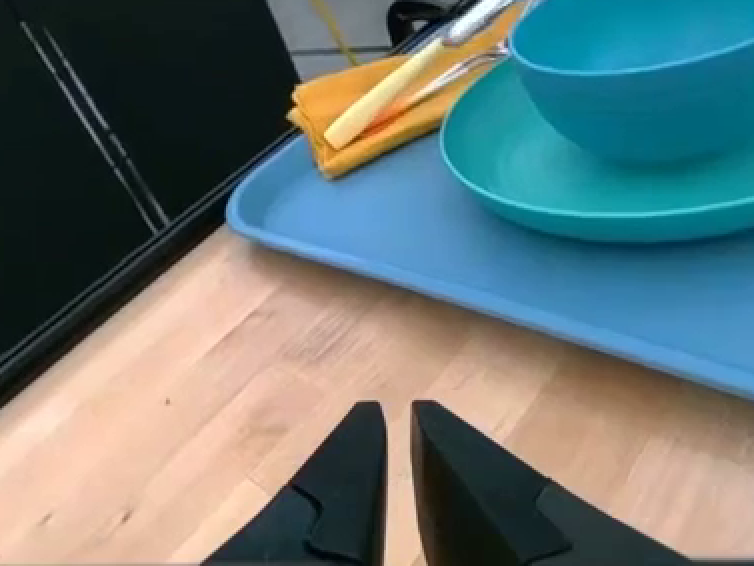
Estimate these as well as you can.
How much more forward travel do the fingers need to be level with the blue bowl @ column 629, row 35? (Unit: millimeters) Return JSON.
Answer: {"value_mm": 304}
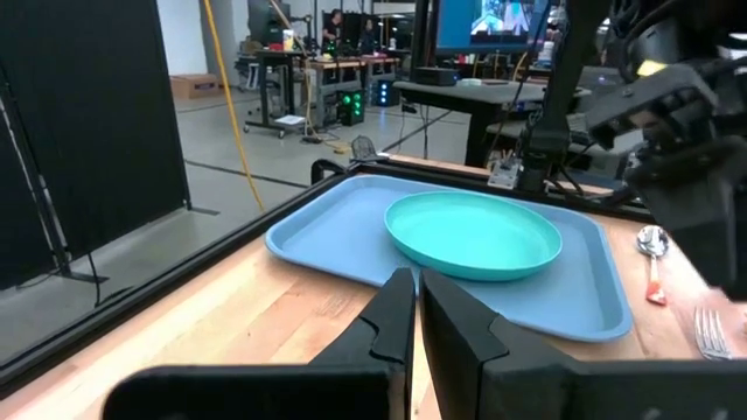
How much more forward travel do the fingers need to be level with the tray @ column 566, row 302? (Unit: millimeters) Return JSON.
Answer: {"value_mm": 281}
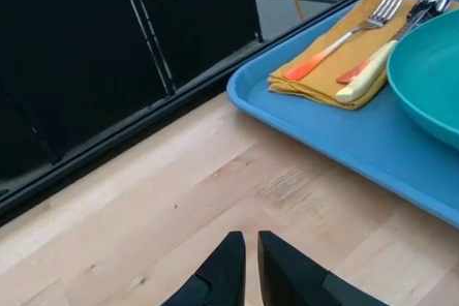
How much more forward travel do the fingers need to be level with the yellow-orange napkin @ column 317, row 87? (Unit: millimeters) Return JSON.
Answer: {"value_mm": 265}
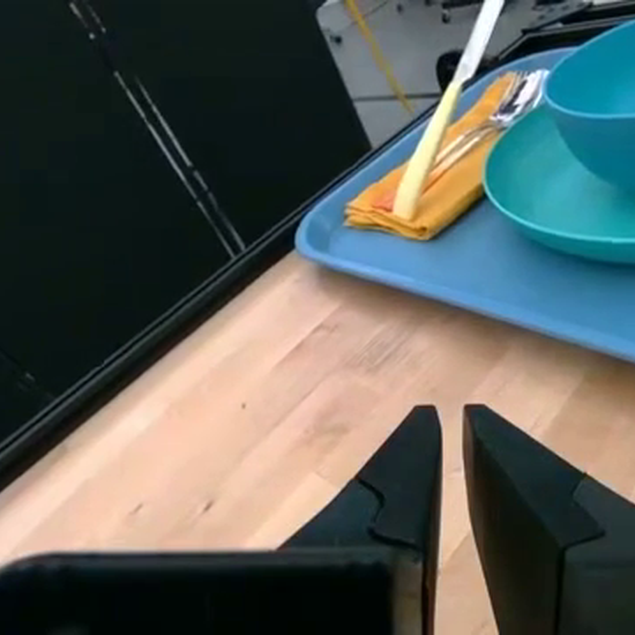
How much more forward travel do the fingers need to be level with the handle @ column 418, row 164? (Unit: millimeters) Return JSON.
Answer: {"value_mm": 366}
